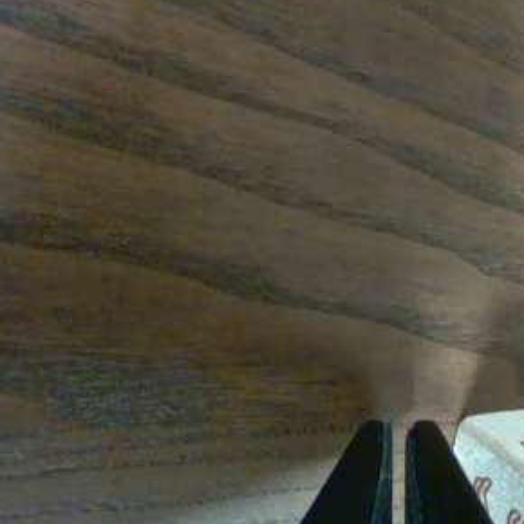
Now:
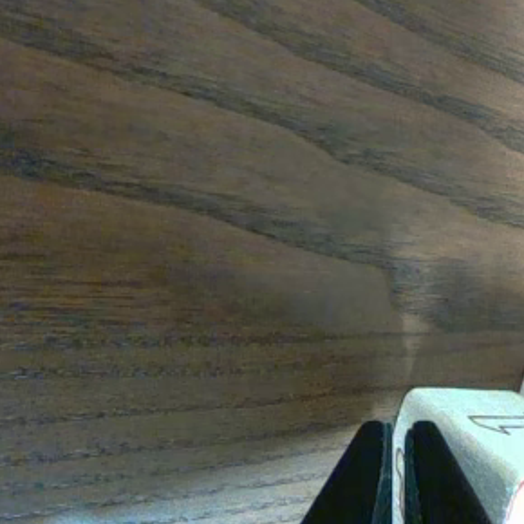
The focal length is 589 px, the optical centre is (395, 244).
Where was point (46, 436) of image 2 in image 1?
[259, 505]
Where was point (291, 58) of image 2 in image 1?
[456, 196]
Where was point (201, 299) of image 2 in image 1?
[378, 391]
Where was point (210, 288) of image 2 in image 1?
[385, 382]
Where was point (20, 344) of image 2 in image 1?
[249, 431]
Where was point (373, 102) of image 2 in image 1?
[514, 225]
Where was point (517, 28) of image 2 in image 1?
out of view
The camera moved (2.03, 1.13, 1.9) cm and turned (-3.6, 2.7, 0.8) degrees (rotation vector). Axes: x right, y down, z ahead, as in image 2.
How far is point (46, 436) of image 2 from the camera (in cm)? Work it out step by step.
Same point in image 1: (259, 505)
Lens distortion: small
Corrected for the turn = (259, 505) rotated by (3.6, -2.7, -0.8) degrees = (237, 467)
Shift in x = 237 - 46 = 191 px
Pixels from centre = 237 - 395 = -158 px
Depth = (focal length * move right - pixels from centre * move ahead) / shift = (589 * 2.03 - (-158) * 1.9) / 191 = (1195.67 - (-300.2)) / 191 = 1495.87 / 191 = 7.8 cm
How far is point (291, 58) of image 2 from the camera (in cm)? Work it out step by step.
Same point in image 1: (456, 196)
Lens distortion: small
Corrected for the turn = (456, 196) rotated by (3.6, -2.7, -0.8) degrees = (427, 158)
Shift in x = 427 - 291 = 136 px
Pixels from centre = 427 - 395 = 32 px
Depth = (focal length * move right - pixels from centre * move ahead) / shift = (589 * 2.03 - 32 * 1.9) / 136 = (1195.67 - 60.8) / 136 = 1134.87 / 136 = 8.3 cm
